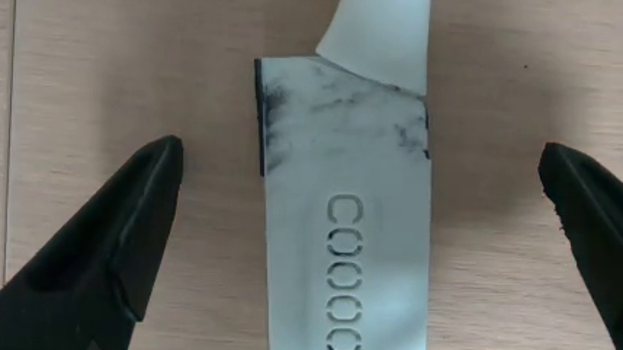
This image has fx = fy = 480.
### So how far is the spot at (376, 67) from the white knife at (347, 182)? Measure in centimeters.
3.3 centimetres.

### So how far is the spot at (606, 71) from the spot at (507, 96)? Measure in centimeters.
3.4 centimetres.

### So how far is the spot at (584, 320) from the spot at (291, 259)? Measure in centimeters.
10.1 centimetres.

### So how far is the spot at (587, 34) from the spot at (108, 19)? Measure in centimeters.
15.2 centimetres.

### Range to the white knife at (347, 182)? Measure in centimeters.
13.1 centimetres.

### How far away from the viewer does the spot at (587, 34) sit? Measure in centimeters.
14.7 centimetres.

### Compute the depth of the spot at (606, 71) in camera coordinates. Measure in centimeters.
14.8 centimetres.

